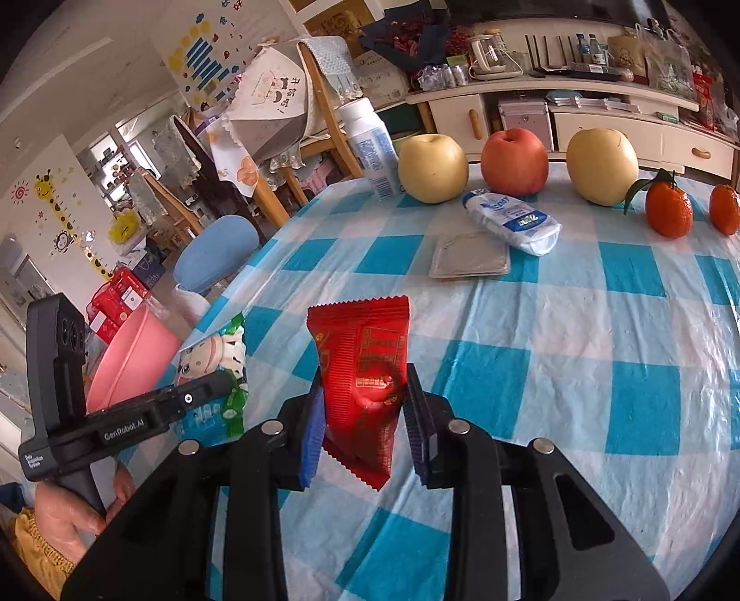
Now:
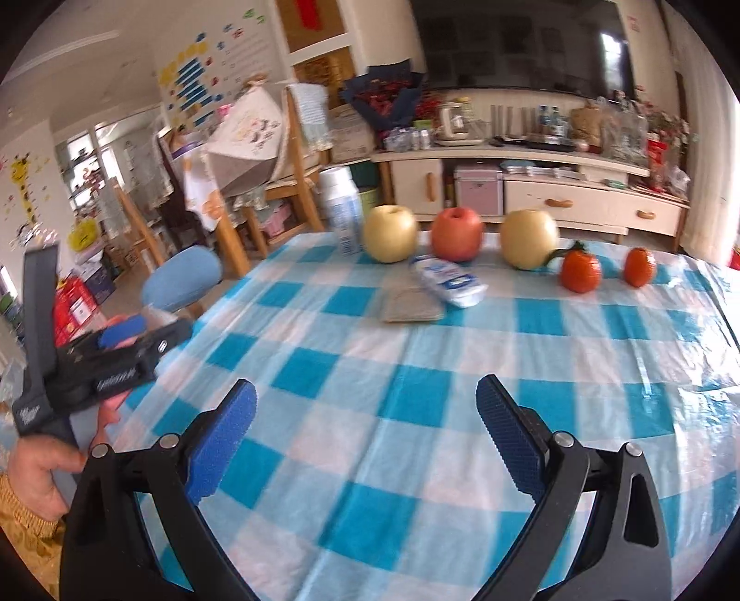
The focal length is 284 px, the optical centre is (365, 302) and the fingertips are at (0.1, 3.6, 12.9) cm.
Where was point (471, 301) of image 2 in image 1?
[545, 247]
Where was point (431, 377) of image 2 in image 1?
[499, 359]
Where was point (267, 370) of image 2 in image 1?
[288, 353]
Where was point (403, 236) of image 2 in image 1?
[449, 168]
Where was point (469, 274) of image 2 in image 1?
[537, 211]
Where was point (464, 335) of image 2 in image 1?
[540, 295]
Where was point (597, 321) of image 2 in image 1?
[695, 278]
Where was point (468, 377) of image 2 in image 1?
[549, 359]
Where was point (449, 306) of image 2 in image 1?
[518, 254]
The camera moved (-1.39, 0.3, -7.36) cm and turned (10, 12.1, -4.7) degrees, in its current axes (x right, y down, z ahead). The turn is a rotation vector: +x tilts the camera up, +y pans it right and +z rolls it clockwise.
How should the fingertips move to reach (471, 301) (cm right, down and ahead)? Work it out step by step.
Match in image 1: (545, 247)
Lens distortion: too large to triangulate
Estimated depth ~ 28.8 cm
Right of the camera ~ 11.3 cm
Down from the camera ~ 0.0 cm
Offset = (right, down, depth) - fingertips = (11.3, 0.0, 28.8) - (0.1, 3.6, 12.9) = (11.2, -3.6, 15.9) cm
Is that point where the fingertips would close? no
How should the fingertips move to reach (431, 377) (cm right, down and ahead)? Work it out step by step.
Match in image 1: (499, 359)
Lens distortion: small
Corrected for the turn = (499, 359) rotated by (-10, -12.1, 4.7) degrees = (429, 415)
Shift in y = 415 - 377 = 38 px
Pixels from centre = 415 - 302 = 113 px
Depth = (focal length * move down - pixels from centre * move ahead) / shift = (284 * 0.3 - 113 * (-7.36)) / 38 = (85.2 - (-831.68)) / 38 = 916.88 / 38 = 24.1 cm
Right of the camera ~ 5.9 cm
Down from the camera ~ 6.7 cm
Offset = (right, down, depth) - fingertips = (5.9, 6.7, 24.1) - (0.1, 3.6, 12.9) = (5.8, 3.1, 11.2) cm
Is that point where the fingertips would close? no
